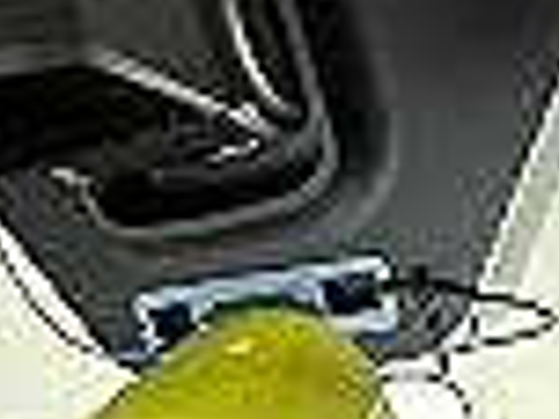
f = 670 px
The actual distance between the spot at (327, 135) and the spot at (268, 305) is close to 15.0 cm.
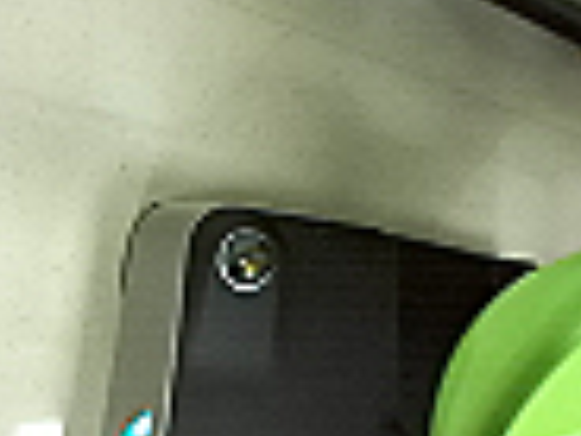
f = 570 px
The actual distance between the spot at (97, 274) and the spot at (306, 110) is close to 39.9 cm.
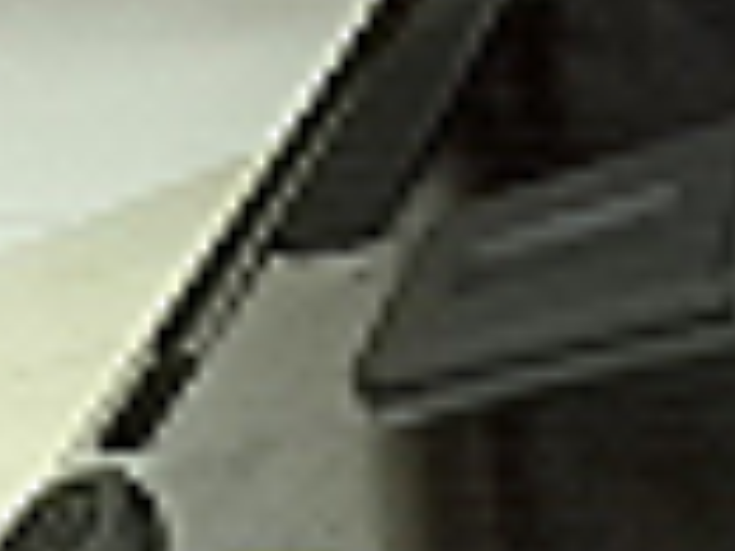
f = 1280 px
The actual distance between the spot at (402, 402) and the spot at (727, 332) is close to 9.6 cm.
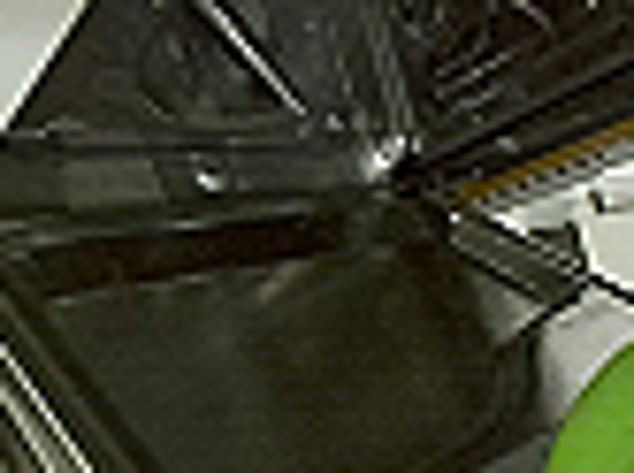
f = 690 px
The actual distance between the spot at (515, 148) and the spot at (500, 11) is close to 15.7 cm.
